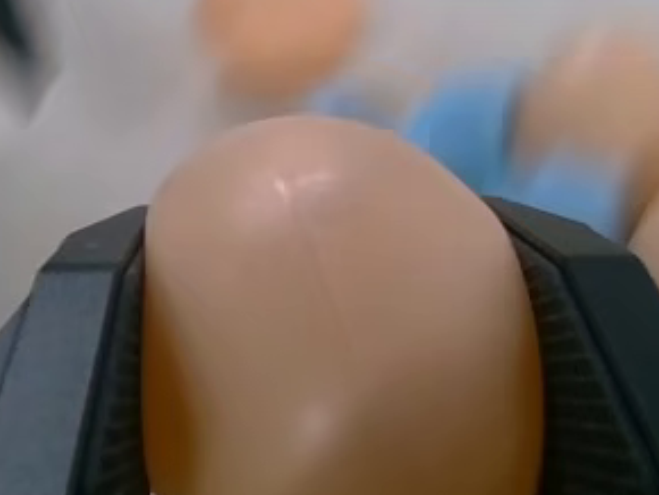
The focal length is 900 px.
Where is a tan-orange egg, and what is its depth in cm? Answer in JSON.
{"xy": [341, 368], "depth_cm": 7.0}
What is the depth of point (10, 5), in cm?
19.5
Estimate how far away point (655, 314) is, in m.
0.07
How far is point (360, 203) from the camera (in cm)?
7.9
